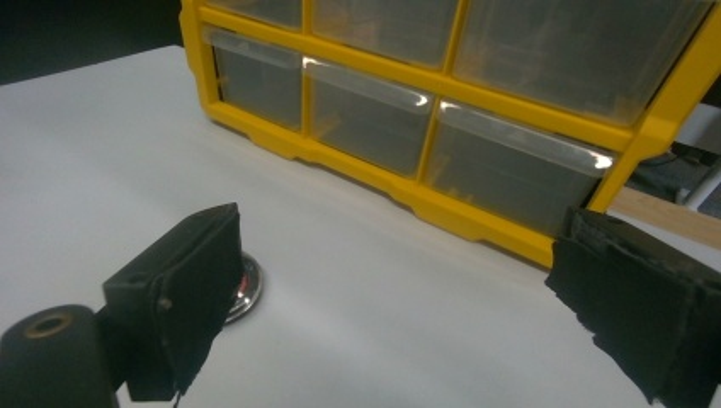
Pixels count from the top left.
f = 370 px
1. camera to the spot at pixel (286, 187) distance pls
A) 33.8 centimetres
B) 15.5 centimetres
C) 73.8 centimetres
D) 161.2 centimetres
A) 33.8 centimetres
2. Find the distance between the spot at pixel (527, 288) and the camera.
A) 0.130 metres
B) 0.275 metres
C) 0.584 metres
B) 0.275 metres
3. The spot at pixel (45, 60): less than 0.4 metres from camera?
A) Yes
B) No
B) No
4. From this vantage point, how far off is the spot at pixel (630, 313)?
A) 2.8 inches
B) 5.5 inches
A) 2.8 inches
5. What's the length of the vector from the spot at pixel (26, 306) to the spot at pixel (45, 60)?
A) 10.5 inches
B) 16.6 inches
B) 16.6 inches
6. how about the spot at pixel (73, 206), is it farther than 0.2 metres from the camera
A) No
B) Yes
B) Yes
